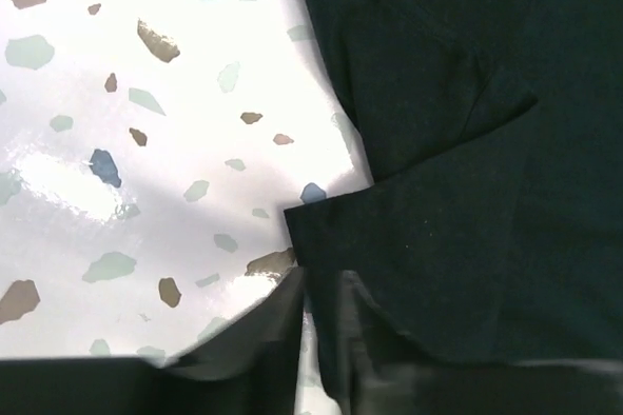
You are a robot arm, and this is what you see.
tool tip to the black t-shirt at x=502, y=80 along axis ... 10 cm
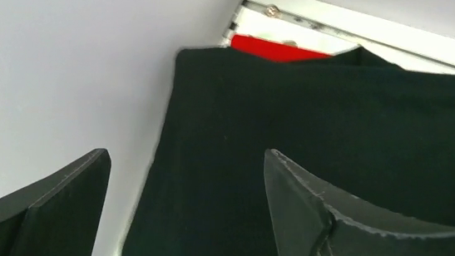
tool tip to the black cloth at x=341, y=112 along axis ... 7 cm
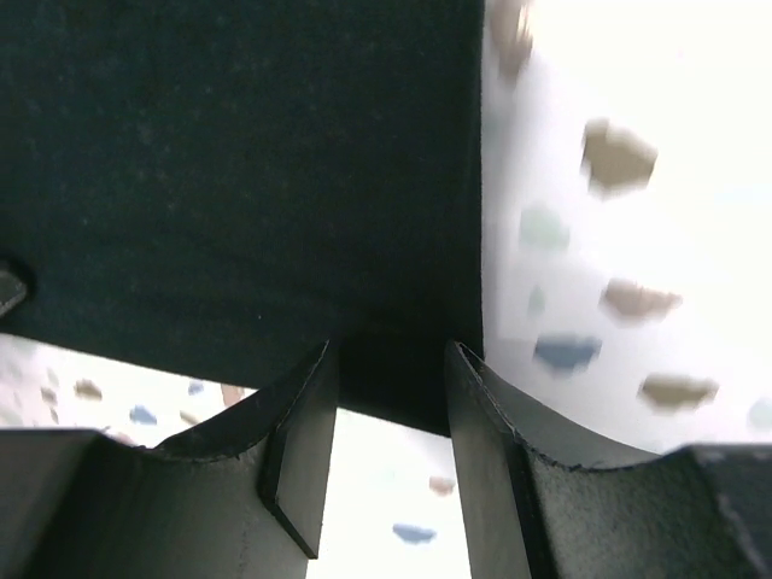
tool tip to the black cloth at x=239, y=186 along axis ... 5 cm
